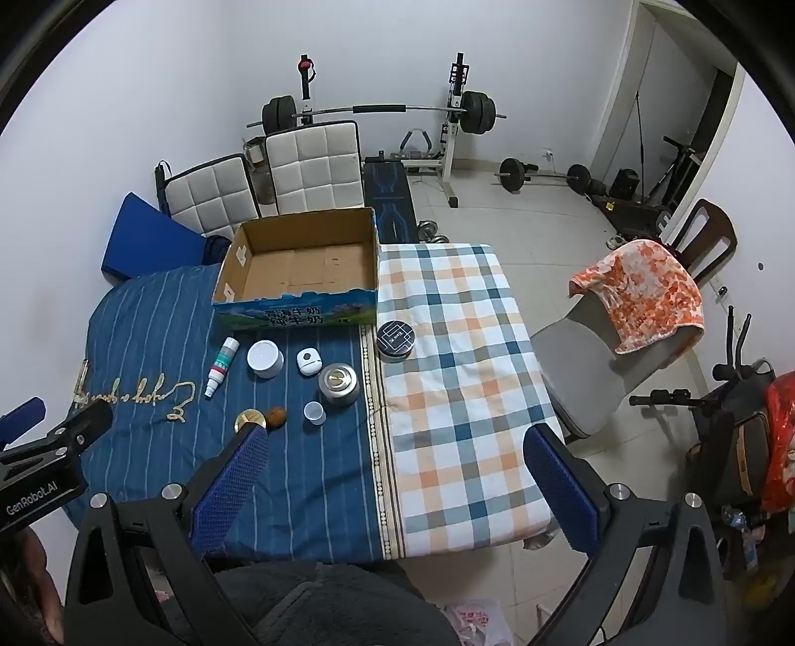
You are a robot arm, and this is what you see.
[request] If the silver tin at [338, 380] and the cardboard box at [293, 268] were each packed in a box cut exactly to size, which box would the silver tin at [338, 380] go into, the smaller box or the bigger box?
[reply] the smaller box
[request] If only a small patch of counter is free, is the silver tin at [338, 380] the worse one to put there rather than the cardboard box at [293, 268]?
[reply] no
